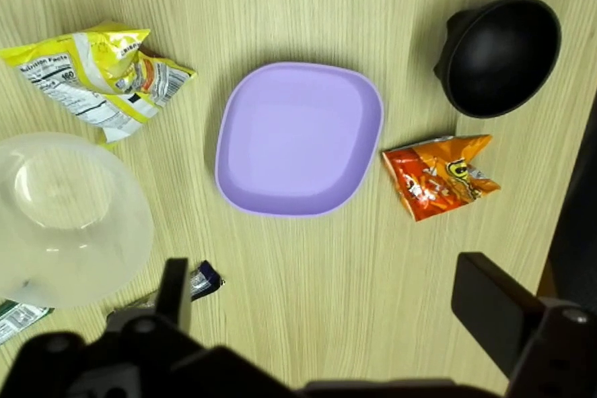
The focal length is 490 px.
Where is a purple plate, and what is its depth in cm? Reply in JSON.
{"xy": [304, 112], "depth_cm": 56.0}
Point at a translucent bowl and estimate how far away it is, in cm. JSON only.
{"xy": [47, 220], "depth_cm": 58.1}
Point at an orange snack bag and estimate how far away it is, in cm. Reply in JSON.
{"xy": [439, 182], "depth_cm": 59.7}
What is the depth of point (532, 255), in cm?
74.7
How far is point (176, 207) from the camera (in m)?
0.601
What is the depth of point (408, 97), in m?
0.573
